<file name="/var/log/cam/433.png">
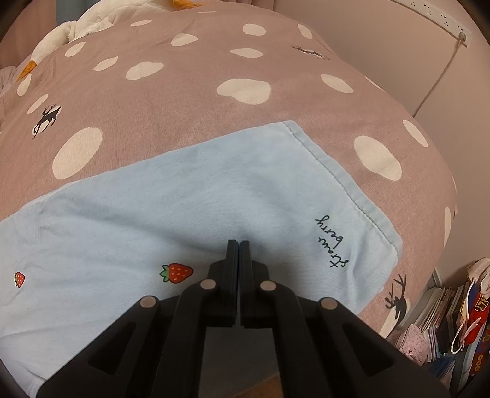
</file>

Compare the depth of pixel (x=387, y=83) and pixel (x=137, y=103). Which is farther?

Pixel (x=387, y=83) is the farther one.

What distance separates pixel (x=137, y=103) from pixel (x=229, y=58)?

Close to 192 mm.

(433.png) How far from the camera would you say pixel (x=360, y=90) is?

282 mm or so.

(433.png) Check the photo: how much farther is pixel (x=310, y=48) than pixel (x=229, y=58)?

About 126 mm.

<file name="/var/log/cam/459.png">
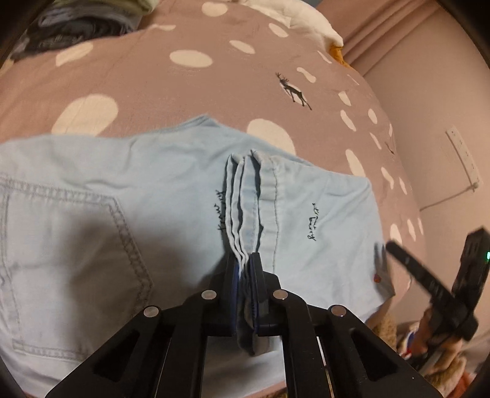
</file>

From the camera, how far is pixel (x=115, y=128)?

118 mm from the camera.

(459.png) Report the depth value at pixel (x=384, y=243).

About 257 mm from the camera.

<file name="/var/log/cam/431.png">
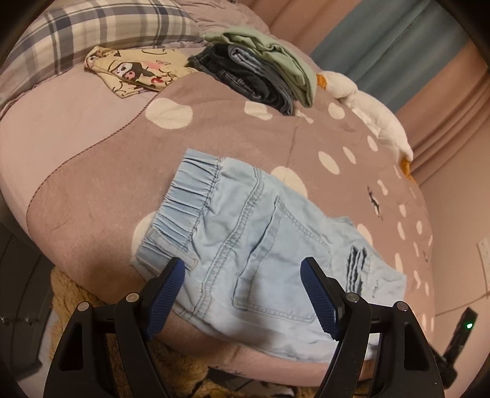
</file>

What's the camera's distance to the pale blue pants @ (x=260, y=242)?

165 mm or so.

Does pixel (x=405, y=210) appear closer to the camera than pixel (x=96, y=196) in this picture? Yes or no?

No.

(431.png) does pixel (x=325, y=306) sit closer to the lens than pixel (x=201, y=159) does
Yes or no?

Yes.

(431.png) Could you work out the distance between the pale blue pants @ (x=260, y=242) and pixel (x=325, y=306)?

It's about 94 mm.

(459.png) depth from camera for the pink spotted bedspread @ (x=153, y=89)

Estimated at 152 mm.

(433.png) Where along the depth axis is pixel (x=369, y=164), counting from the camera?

Pixel (x=369, y=164) sits about 171 mm away.

